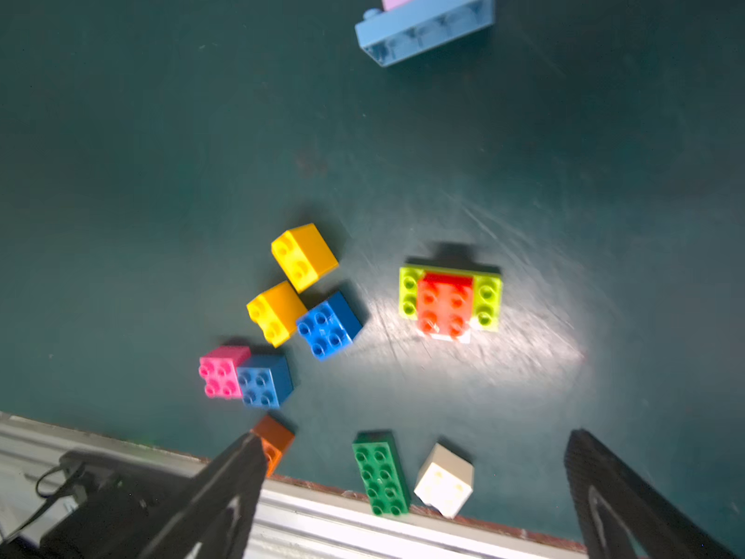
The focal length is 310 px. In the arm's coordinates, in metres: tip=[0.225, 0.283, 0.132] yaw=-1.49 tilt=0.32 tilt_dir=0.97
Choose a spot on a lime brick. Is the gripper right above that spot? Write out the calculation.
Lime brick: at (487, 302)
Going straight down, the gripper lands at: (449, 324)
Error right in the image: about 0.022 m
Error up in the image: about 0.008 m
Image right, in the arm's axes = (cos(yaw), sin(yaw)) = (cos(-1.49), sin(-1.49)) = (0.081, -0.997)
Image up, in the arm's axes = (-sin(yaw), cos(yaw)) = (0.997, 0.081)
Move = error right * image right + error up * image up = 0.022 * (0.081, -0.997) + 0.008 * (0.997, 0.081) = (0.010, -0.021) m
Goal = tip + move = (0.225, 0.283) + (0.010, -0.021) = (0.235, 0.262) m
Distance to move = sqrt(0.010^2 + (-0.021)^2) = 0.023 m
Lined up (within 0.02 m)? 0.023 >= 0.02, so no
